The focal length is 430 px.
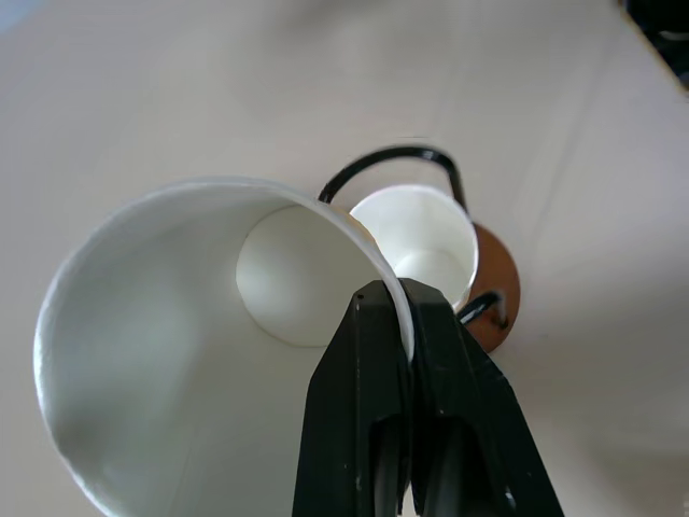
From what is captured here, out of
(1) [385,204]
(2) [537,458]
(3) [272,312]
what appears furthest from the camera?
(1) [385,204]

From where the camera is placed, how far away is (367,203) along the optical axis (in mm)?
220

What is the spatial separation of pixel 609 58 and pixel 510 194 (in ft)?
0.393

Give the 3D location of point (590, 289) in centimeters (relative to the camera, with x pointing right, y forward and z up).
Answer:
(15.5, 26.5, -1.9)

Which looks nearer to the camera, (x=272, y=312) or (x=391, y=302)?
(x=391, y=302)

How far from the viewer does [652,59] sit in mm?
282

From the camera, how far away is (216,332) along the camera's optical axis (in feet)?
0.451

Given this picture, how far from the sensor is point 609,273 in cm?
26.3

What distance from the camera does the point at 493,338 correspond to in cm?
26.6

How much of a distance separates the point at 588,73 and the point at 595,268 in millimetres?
141

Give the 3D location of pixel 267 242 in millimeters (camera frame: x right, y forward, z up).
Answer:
(-27, 147, 6)

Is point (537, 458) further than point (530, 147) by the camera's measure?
No

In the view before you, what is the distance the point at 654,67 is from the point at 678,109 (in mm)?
36

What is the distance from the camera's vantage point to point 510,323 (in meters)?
0.266

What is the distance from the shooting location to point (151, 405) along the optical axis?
0.329 ft

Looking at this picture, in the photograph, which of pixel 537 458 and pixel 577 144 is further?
pixel 577 144

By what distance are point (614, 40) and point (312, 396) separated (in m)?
0.352

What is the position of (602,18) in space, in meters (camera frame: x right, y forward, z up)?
(0.187, 0.303, 0.176)

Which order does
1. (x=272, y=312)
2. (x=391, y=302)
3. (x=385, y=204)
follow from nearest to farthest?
(x=391, y=302), (x=272, y=312), (x=385, y=204)

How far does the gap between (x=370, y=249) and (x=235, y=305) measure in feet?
0.276

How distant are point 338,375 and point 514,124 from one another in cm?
29.2

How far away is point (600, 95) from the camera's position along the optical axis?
28.8cm

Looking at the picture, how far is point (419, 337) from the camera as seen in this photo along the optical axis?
0.069 metres
